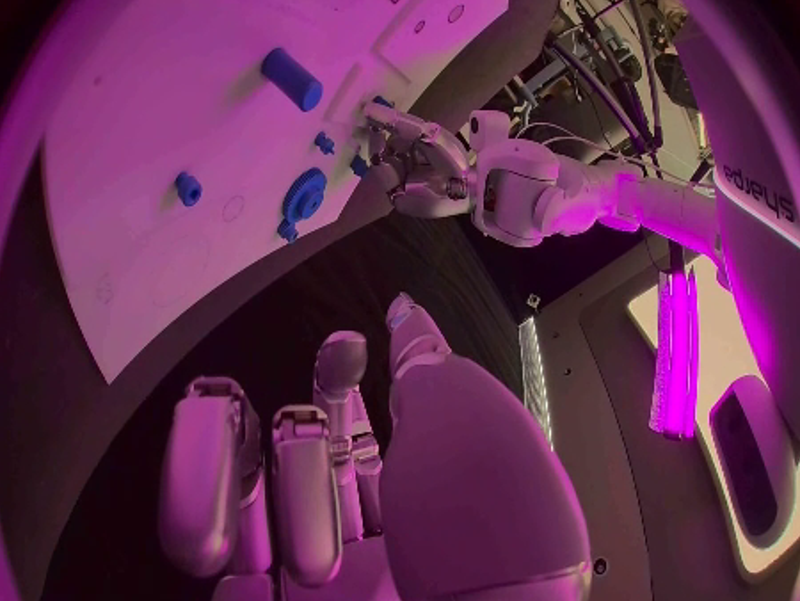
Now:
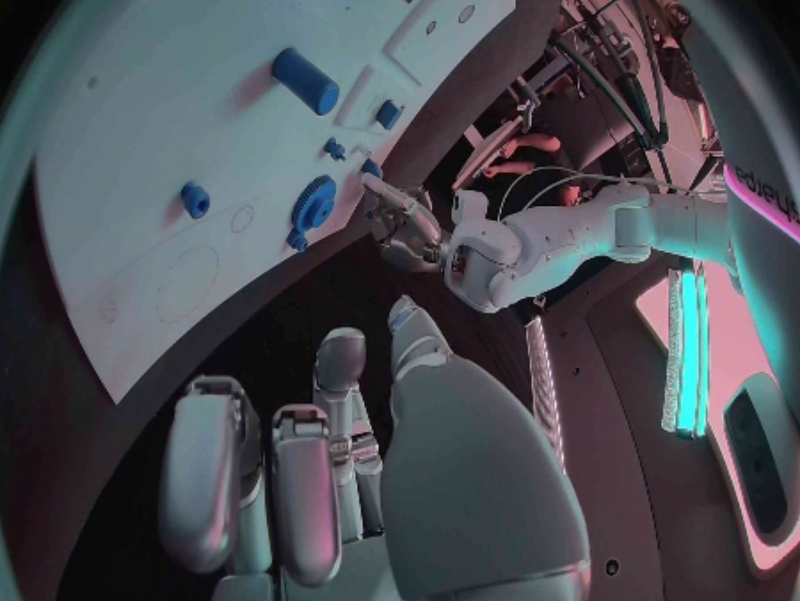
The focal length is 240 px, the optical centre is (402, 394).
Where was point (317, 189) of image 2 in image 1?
[307, 181]
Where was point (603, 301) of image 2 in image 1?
[596, 304]
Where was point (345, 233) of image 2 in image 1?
[337, 226]
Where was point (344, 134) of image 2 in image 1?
[333, 129]
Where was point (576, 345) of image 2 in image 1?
[569, 347]
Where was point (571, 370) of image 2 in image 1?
[563, 371]
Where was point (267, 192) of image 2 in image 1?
[258, 184]
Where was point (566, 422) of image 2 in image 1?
[557, 422]
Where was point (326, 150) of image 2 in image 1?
[316, 143]
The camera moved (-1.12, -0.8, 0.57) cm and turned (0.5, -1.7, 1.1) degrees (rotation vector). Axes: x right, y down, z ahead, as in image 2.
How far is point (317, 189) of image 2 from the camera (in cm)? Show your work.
In image 1: (307, 181)
Lens distortion: too large to triangulate
Depth by eye ≈ 20.7 cm
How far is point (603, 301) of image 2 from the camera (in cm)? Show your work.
In image 1: (596, 304)
Lens distortion: too large to triangulate
Depth by eye ≈ 179.8 cm
